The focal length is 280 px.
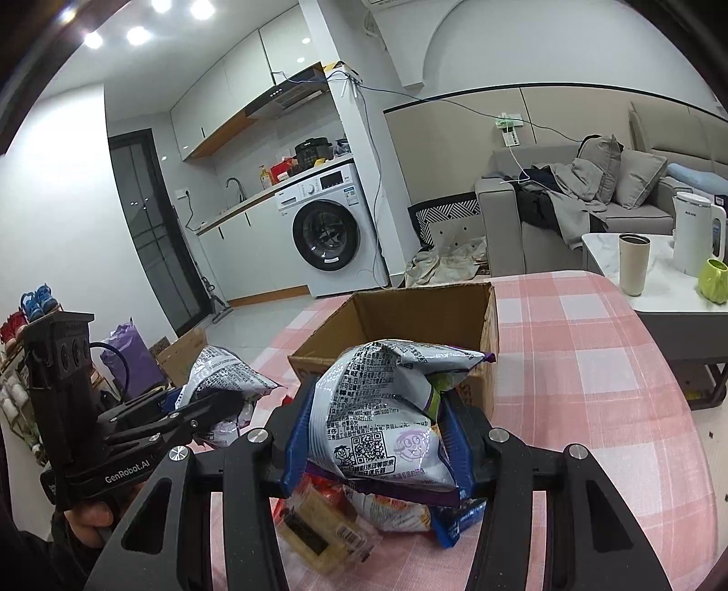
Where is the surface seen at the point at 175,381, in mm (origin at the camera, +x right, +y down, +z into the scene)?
(-1286, 430, 1416)

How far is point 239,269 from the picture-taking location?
2783 mm

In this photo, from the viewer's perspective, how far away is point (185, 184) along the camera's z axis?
2.471 meters

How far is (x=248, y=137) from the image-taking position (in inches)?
97.74

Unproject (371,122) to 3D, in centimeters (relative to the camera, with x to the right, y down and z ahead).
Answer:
(-3.8, -136.4, 163.5)

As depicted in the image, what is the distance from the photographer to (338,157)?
1.800m

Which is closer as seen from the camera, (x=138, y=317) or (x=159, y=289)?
(x=138, y=317)

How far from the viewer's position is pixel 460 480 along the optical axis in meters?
0.068

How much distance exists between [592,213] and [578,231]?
0.197 meters

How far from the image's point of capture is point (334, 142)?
2.255 m

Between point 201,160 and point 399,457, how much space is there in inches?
154.16

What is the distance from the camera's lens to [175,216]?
2.433 m

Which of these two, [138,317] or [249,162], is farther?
[249,162]

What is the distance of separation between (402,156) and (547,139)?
52.56 inches

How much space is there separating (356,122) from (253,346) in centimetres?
181.9

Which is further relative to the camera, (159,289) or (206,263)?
(206,263)

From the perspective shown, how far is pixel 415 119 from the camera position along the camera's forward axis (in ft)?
6.516

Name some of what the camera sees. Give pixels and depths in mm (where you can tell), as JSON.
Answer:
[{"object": "box", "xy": [410, 318], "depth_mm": 441}, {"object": "wrapped biscuit pack", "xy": [314, 532], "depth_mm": 184}, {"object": "kettle", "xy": [696, 237]}]
